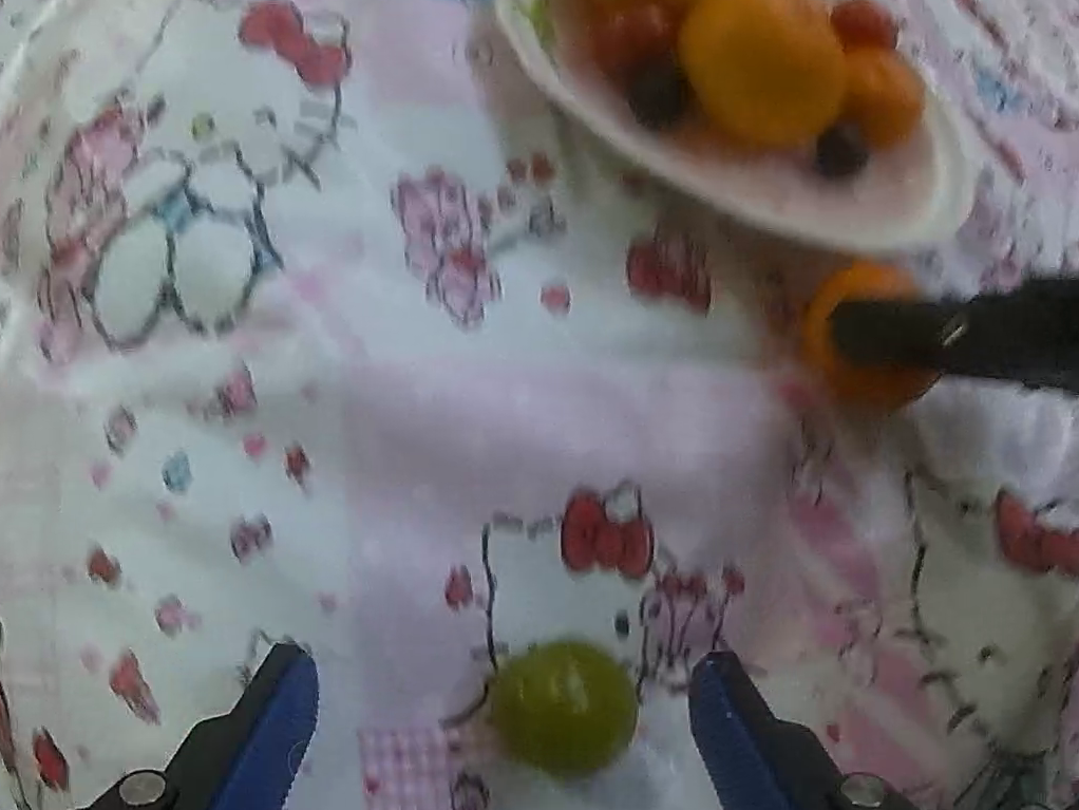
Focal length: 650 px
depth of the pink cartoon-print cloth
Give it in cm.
14.5
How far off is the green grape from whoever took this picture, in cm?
12.6
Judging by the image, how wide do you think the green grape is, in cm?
3.0
